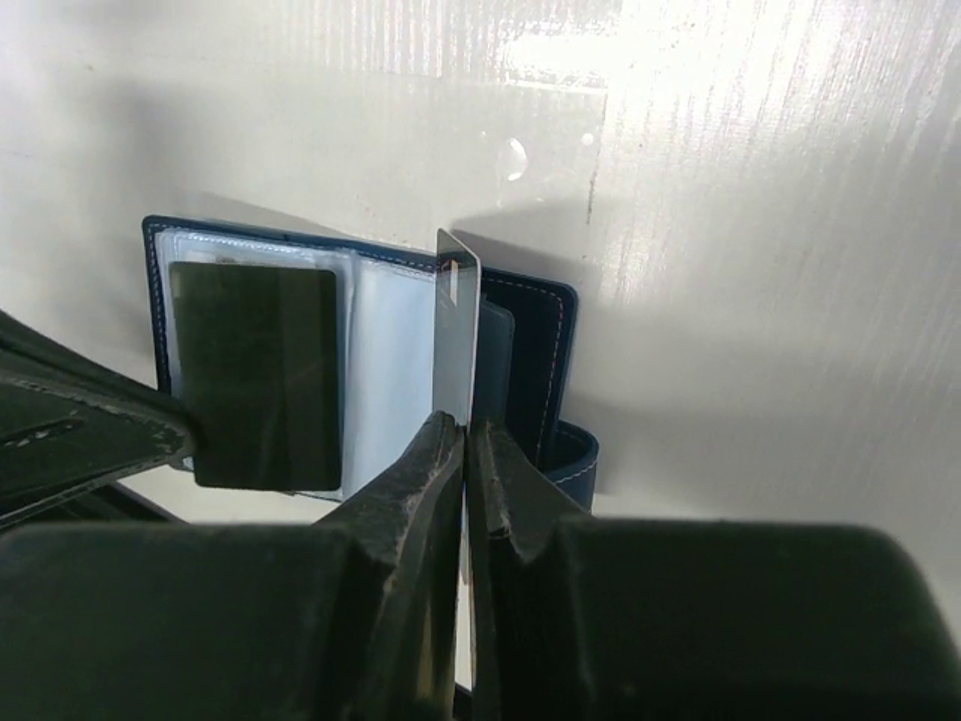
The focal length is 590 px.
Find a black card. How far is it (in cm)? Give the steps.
Position in the image: (256, 323)
Opposite edges: (183, 378), (339, 374)
Size in pixels = sqrt((339 - 183)^2 + (378 - 374)^2) = 156 px
Physical size ≈ 5.6 cm
Depth = focal length * physical size / size in pixels = 590 * 5.6 / 156 = 21.2 cm
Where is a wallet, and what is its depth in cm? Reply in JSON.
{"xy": [388, 352], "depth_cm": 19.1}
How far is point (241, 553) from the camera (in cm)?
3.1
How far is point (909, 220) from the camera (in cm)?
12.6
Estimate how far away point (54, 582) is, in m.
0.030
